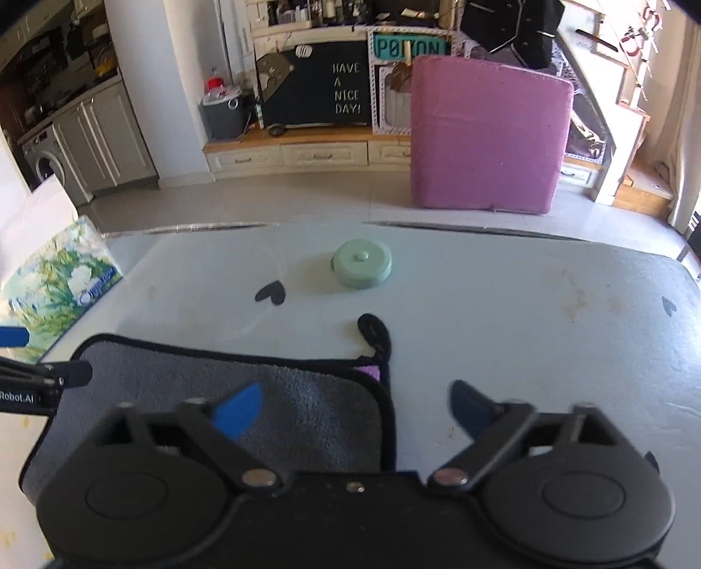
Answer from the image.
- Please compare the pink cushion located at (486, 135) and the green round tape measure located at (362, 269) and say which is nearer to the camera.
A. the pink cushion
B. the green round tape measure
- B. the green round tape measure
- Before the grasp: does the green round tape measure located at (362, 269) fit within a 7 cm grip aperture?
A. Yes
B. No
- A. Yes
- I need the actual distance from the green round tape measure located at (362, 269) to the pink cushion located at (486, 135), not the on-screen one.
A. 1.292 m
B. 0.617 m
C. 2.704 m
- A. 1.292 m
